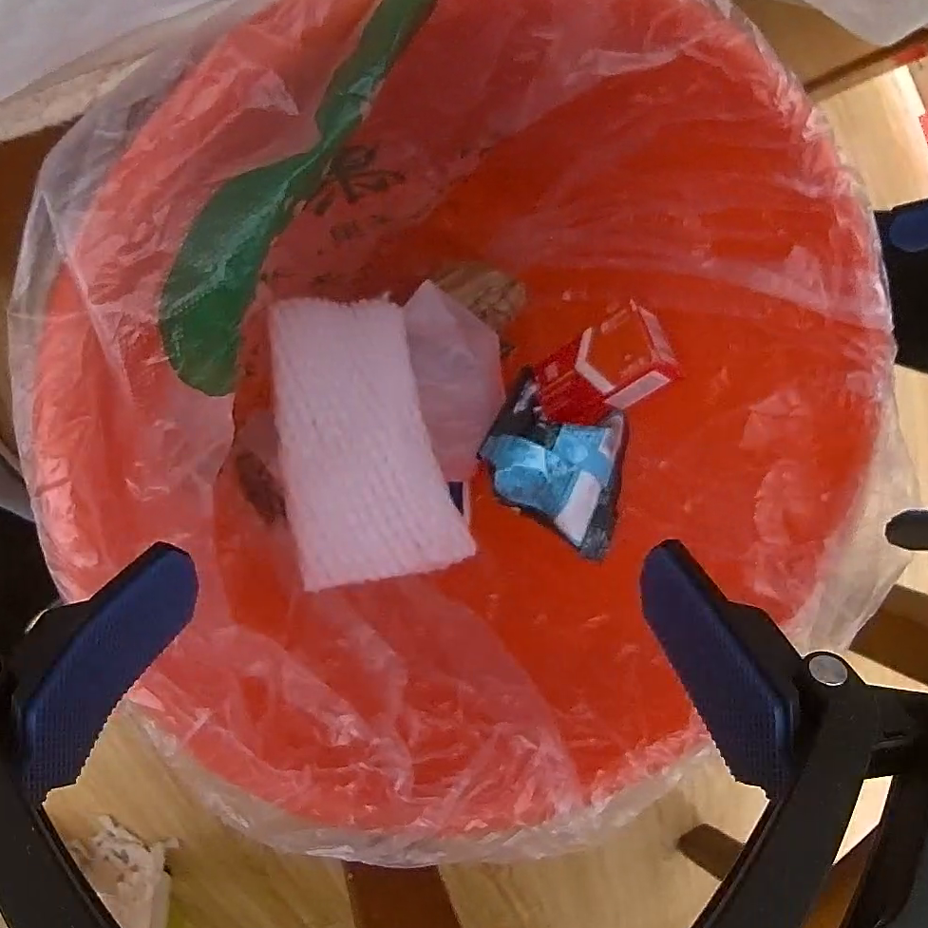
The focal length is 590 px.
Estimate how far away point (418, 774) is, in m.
0.171
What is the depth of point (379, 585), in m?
0.245
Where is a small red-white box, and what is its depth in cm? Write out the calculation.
Position in the image: (622, 357)
Endpoints: (581, 334), (627, 409)
Apparent span = √((627 − 581)² + (409 − 334)²) = 88 px
Actual span ≈ 4.7 cm
Distance from the camera = focal length × actual span / apparent span = 590 × 4.7 / 88 = 31.5 cm
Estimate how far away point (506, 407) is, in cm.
29.9
